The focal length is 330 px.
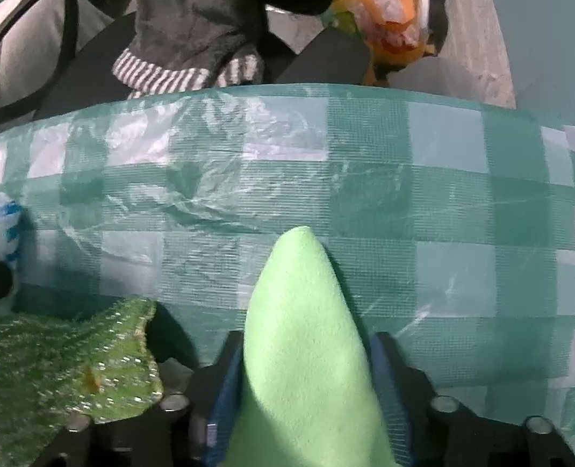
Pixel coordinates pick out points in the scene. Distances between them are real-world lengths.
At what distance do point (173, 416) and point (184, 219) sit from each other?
0.283 ft

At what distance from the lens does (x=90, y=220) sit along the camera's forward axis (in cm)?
14.4

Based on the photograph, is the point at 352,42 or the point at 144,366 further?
the point at 352,42

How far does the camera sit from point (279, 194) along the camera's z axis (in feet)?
0.44

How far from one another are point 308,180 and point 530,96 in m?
0.45

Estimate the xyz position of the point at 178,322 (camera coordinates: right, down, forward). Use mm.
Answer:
(-47, 37, 132)

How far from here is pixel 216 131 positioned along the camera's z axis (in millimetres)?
140

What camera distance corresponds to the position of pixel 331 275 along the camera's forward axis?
0.391ft

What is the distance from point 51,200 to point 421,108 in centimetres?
19.2

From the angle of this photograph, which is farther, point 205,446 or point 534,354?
point 534,354

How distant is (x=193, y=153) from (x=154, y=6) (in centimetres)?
40.5

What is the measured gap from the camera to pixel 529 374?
108 mm

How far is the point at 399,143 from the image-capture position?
0.424ft

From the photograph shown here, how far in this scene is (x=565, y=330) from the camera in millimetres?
108

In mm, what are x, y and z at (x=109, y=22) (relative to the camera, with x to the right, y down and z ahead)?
(-703, -834, 967)

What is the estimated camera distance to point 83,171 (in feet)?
0.48

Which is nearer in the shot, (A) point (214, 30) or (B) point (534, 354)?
(B) point (534, 354)

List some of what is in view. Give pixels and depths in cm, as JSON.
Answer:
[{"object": "light green cloth", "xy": [304, 357], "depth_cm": 10.2}, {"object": "colourful bag", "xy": [390, 18], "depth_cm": 52.6}, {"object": "sparkly green scouring sponge", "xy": [68, 367], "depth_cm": 10.0}]
